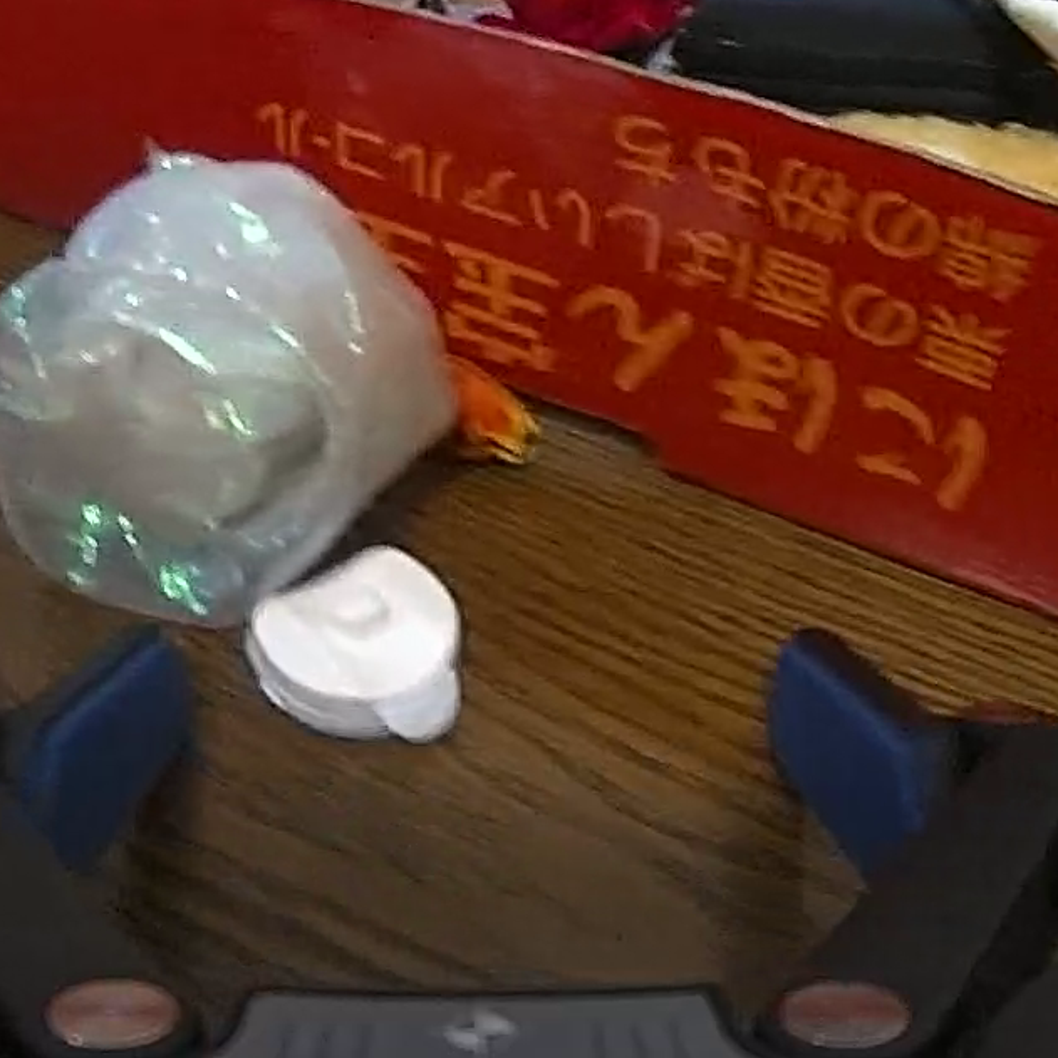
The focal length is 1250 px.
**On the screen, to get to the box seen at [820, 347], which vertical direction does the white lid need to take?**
up

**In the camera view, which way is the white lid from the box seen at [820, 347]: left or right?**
left

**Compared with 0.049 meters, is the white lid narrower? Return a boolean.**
True

